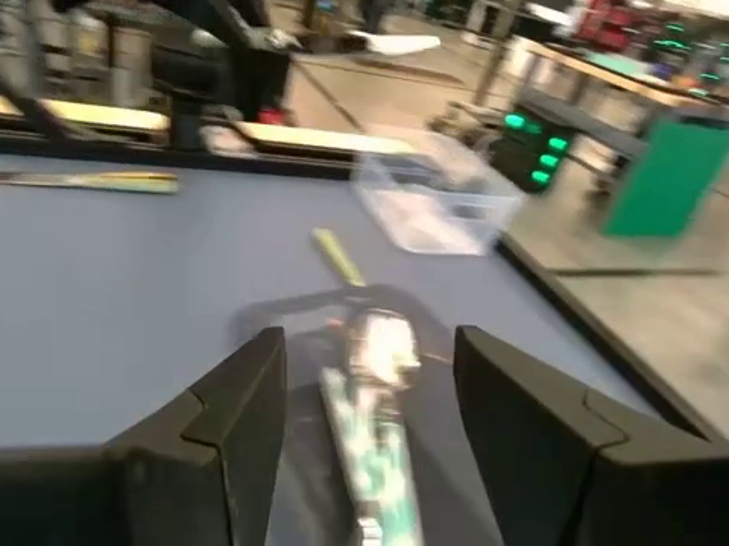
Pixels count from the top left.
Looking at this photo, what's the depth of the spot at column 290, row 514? 274mm
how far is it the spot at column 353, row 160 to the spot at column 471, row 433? 654mm
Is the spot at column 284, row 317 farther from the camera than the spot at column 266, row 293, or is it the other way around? the spot at column 266, row 293
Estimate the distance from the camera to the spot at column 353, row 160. 721mm
